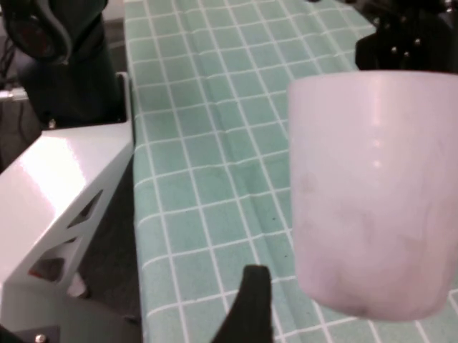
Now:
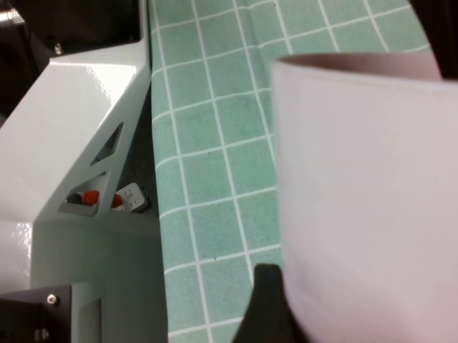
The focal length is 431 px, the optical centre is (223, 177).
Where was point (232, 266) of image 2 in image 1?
[211, 306]
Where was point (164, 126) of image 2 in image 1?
[147, 189]
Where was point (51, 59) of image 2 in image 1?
[43, 132]
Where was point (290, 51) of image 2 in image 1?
[251, 136]
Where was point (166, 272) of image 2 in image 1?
[150, 314]
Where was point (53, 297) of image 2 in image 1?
[42, 336]
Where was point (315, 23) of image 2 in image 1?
[270, 118]
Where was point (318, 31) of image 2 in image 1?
[272, 124]
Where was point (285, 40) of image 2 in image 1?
[246, 128]
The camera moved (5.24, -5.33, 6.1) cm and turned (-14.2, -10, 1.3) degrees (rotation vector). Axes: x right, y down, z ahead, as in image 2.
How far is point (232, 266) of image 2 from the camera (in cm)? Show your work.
Match in image 1: (211, 306)
Lens distortion: small
Corrected for the turn = (211, 306) rotated by (14.2, 10, -1.3) degrees = (288, 195)
Disparity in y = 195 − 266 = -71 px
Pixels from centre = 195 − 177 = 18 px
Depth = (focal length × move down − pixels from centre × move ahead) / disparity = (431 × (-5.33) − 18 × 6.1) / (-71) = (-2297.23 − 109.8) / (-71) = -2407.03 / (-71) = 33.9 cm
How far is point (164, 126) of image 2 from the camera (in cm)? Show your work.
Match in image 1: (147, 189)
Lens distortion: small
Corrected for the turn = (147, 189) rotated by (14.2, 10, -1.3) degrees = (222, 82)
Disparity in x = 222 − 164 = 58 px
Pixels from centre = 222 − 223 = -1 px
Depth = (focal length × move right − pixels from centre × move ahead) / disparity = (431 × 5.24 − (-1) × 6.1) / 58 = (2258.44 − (-6.1)) / 58 = 2264.54 / 58 = 39.0 cm
